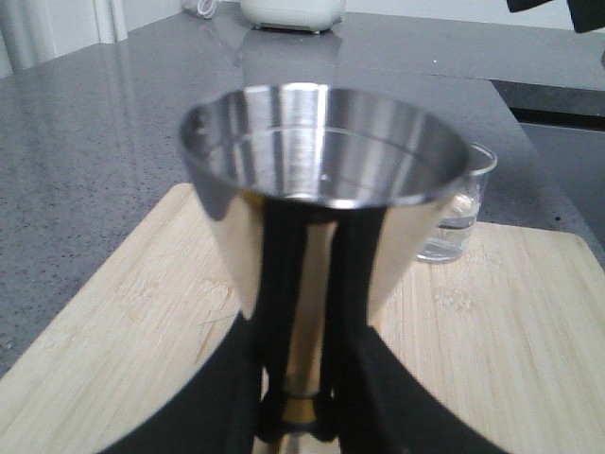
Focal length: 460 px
(1) Say the depth of the jigger at 324,183. [mm] Reply in plain English.
Solution: Around 95 millimeters.
(2) Please report the left/right offset of the jigger at 324,183 from the gripper. [mm] Reply in plain English.
Solution: Approximately 5 millimeters right.
